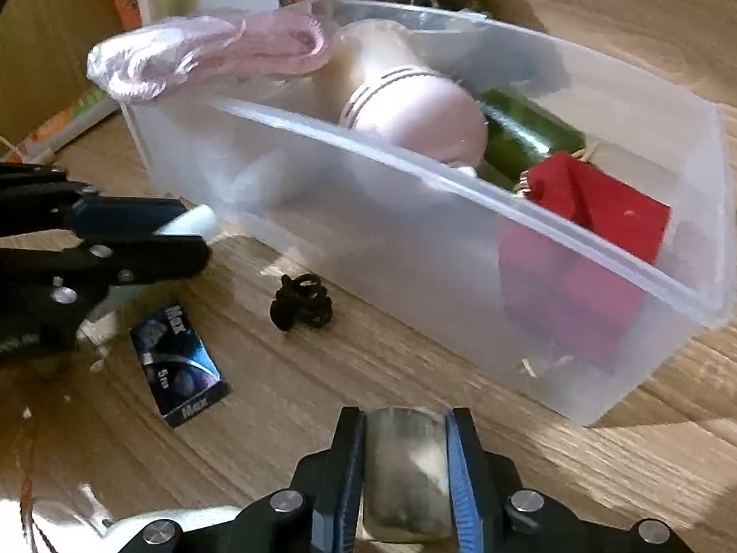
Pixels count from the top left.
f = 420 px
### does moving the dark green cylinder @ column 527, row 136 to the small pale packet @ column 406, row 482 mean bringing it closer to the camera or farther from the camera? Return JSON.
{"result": "closer"}

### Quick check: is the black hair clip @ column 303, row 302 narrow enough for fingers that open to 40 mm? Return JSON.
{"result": true}

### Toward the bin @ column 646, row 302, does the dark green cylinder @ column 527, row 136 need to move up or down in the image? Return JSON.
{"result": "down"}

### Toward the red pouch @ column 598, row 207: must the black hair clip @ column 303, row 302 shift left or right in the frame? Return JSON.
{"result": "right"}

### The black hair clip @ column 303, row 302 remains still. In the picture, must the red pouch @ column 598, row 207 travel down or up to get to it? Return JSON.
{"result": "down"}

